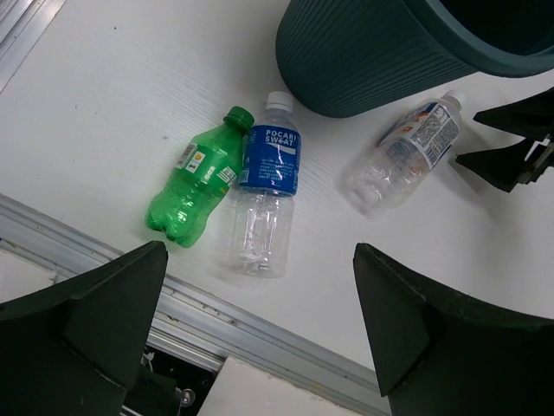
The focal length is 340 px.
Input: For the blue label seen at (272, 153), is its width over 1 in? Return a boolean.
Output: true
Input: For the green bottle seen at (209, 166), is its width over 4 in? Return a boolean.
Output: false
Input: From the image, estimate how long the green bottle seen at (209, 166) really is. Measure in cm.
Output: 15.6 cm
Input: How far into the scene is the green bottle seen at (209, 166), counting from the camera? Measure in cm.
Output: 33.8 cm
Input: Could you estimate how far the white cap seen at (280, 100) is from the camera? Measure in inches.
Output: 15.1 in
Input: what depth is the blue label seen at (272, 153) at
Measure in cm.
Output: 36.1 cm
